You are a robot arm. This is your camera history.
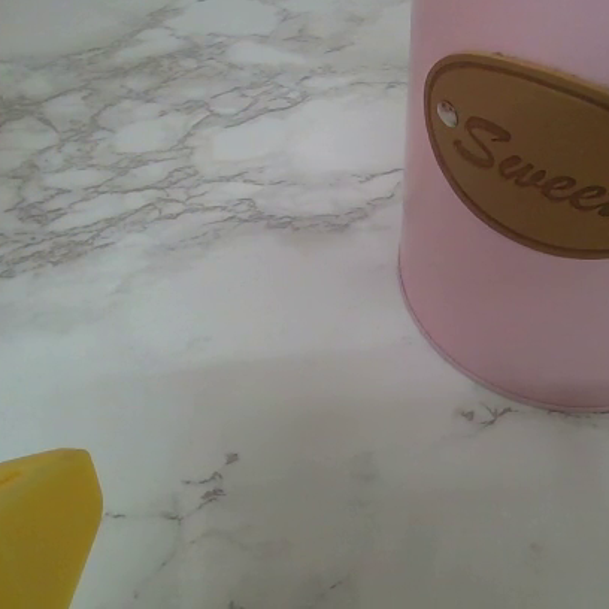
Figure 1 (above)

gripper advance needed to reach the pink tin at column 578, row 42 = 2.5 cm
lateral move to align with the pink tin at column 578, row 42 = 2.9 cm right
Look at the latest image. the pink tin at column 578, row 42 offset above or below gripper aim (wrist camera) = 6.4 cm up
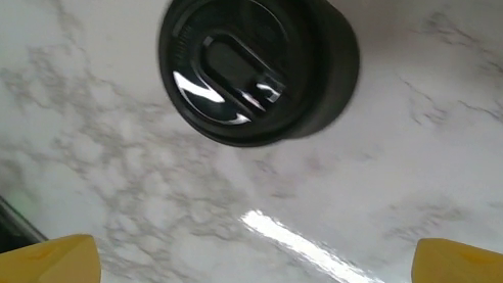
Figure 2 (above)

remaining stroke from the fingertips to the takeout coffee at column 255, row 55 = 9.8 cm
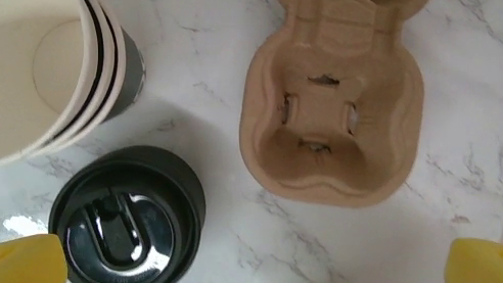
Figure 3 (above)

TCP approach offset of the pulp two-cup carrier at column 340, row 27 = 16.0 cm
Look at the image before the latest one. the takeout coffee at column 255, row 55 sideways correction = 0.1 cm left
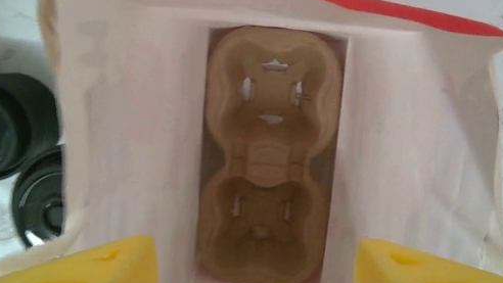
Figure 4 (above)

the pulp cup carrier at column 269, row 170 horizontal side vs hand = right
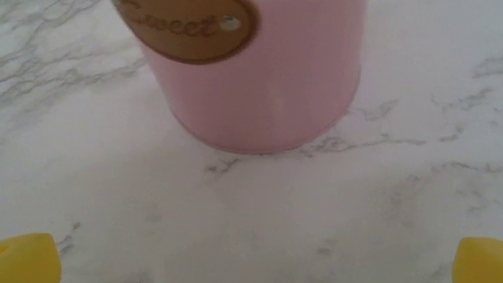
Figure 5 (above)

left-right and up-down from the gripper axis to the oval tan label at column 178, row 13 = 2.4 cm left; 4.5 cm up
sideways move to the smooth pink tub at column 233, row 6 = 0.7 cm left
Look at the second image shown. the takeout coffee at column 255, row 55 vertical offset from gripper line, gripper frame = 1.7 cm up
